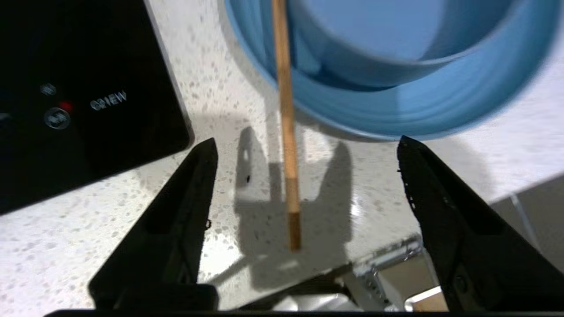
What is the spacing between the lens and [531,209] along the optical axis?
1.854 ft

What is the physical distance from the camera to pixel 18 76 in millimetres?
186

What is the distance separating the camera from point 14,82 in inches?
7.29

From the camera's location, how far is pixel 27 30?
18.9cm

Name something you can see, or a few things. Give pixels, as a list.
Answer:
- glossy black cooktop panel (79, 97)
- thin light-brown wooden chopstick (286, 132)
